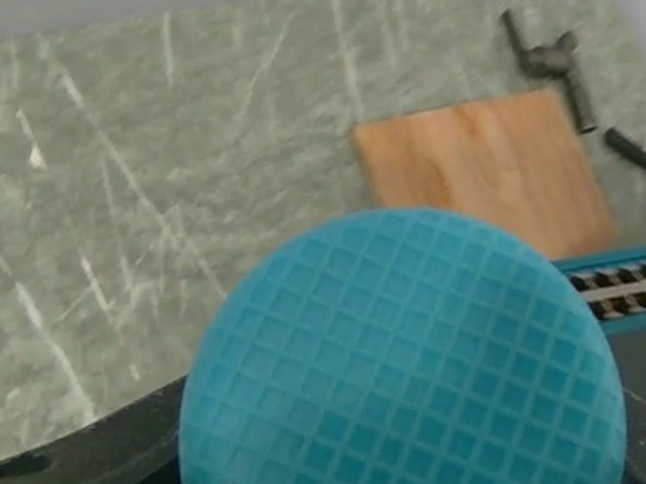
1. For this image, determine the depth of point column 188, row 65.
59.1 centimeters
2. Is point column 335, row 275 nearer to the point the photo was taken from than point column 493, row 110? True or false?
True
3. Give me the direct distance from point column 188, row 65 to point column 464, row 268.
53.9 centimeters
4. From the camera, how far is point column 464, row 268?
8.2 centimeters
